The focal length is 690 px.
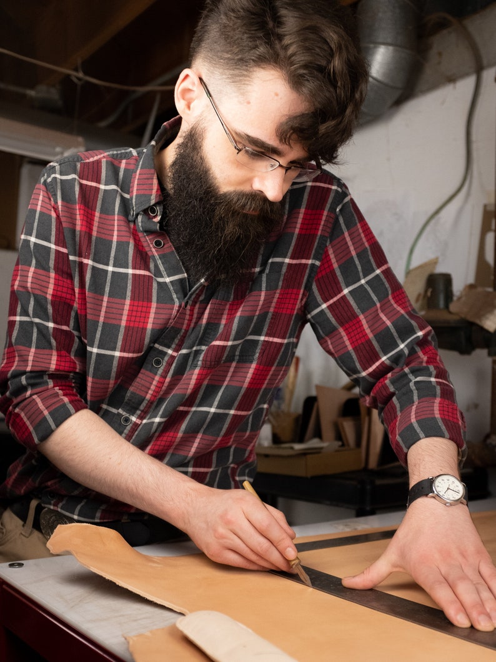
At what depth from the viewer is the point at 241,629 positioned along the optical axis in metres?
0.65

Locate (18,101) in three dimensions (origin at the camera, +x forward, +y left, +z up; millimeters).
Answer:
(2879, 956, 955)

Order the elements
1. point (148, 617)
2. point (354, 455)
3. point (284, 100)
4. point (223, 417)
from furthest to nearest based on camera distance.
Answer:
point (354, 455) → point (223, 417) → point (284, 100) → point (148, 617)

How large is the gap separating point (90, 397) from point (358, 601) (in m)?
0.60

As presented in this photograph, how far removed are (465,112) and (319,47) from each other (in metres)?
1.52

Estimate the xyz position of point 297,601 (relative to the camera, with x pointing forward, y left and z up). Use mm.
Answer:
(827, -59, -323)

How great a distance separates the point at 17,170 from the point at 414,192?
5.04 ft

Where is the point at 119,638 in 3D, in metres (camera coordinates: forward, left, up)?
(0.71, 0.13, -0.32)

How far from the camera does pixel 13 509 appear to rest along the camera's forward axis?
135 centimetres

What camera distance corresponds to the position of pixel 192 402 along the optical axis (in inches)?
50.4

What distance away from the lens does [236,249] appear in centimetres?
128

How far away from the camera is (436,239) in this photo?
8.26 ft

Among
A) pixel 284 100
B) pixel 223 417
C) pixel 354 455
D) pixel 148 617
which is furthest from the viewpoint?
pixel 354 455

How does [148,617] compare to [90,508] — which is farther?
[90,508]

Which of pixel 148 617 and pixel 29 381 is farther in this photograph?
pixel 29 381

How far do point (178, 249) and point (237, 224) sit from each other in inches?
4.9

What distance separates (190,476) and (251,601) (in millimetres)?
517

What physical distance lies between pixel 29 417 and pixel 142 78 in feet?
8.02

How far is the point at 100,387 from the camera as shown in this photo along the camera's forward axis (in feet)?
3.99

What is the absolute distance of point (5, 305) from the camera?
2670 mm

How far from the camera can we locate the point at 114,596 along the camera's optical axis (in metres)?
0.84

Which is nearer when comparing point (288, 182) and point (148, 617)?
point (148, 617)

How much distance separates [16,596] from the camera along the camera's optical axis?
2.86 feet
